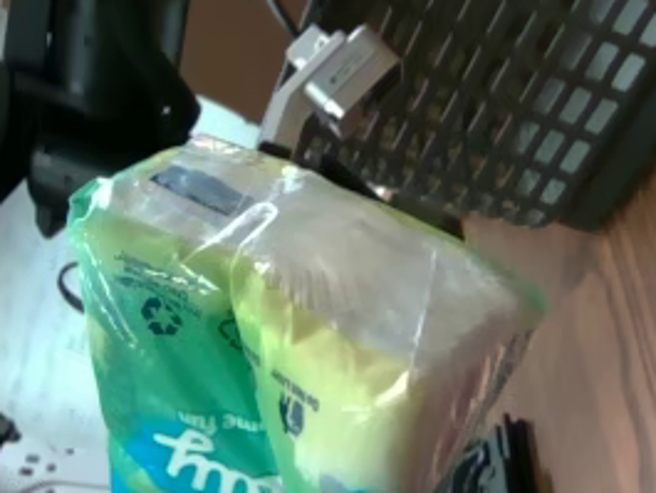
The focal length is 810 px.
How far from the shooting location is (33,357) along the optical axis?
3.253 meters

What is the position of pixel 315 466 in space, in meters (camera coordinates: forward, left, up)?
(0.071, 0.001, -0.019)

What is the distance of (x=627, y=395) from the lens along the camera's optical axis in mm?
507

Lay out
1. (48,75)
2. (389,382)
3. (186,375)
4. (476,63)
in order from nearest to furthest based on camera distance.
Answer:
(389,382), (186,375), (48,75), (476,63)

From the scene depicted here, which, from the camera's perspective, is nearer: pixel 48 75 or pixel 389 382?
pixel 389 382

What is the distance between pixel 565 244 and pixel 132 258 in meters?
0.641

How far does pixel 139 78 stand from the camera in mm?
344

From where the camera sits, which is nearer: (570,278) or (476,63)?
(476,63)

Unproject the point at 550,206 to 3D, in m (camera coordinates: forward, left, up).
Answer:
(0.623, -0.174, 0.031)

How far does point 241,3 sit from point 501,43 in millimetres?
414

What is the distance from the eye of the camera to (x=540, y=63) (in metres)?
0.554

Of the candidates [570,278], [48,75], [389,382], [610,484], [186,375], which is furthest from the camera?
[570,278]

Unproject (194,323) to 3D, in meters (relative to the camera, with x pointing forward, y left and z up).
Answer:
(0.085, 0.014, -0.008)

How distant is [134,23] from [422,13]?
253 mm

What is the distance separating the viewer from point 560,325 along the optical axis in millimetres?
637

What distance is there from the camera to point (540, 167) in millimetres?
604

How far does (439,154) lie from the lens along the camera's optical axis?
0.597m

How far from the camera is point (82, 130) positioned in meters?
0.360

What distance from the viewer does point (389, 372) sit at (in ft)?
0.223

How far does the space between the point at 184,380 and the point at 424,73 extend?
49.5 centimetres

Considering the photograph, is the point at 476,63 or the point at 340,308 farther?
the point at 476,63

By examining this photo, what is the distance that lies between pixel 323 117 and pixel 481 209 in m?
0.294

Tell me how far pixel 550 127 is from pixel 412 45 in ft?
0.401
